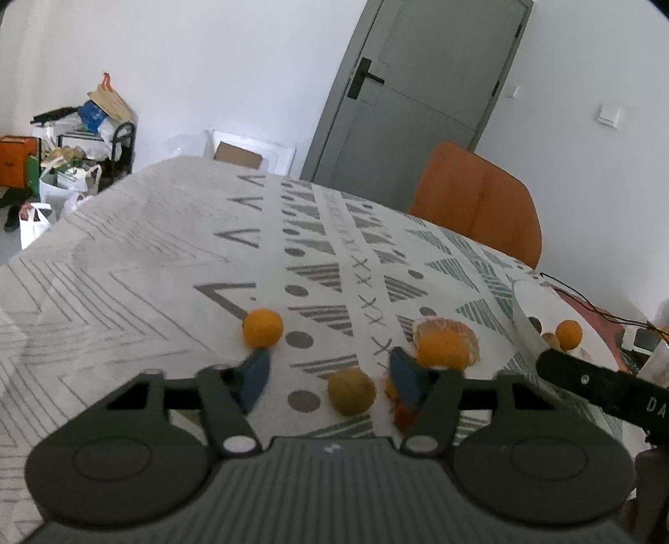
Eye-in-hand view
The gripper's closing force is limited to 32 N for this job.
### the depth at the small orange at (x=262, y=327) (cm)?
17.7 cm

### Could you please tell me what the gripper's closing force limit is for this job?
The closing force limit is 32 N.

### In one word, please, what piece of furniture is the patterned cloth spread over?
Table

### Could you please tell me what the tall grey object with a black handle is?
It is a door.

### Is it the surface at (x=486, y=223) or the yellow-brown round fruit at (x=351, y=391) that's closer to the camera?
the yellow-brown round fruit at (x=351, y=391)

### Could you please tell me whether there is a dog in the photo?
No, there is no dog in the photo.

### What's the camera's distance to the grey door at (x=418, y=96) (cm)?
141.9 cm

